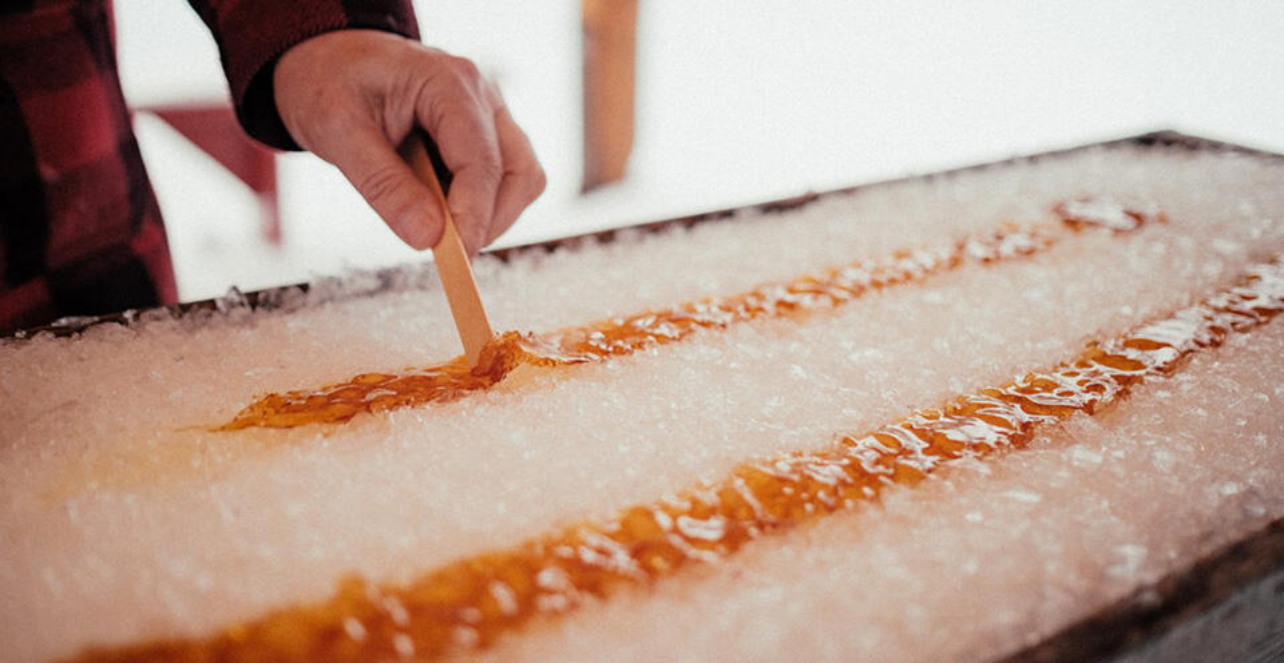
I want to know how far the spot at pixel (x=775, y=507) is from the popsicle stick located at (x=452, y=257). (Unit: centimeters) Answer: I get 16.7 centimeters.
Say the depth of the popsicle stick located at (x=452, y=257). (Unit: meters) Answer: Roughly 0.408 meters.
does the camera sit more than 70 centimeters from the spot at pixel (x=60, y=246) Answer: no
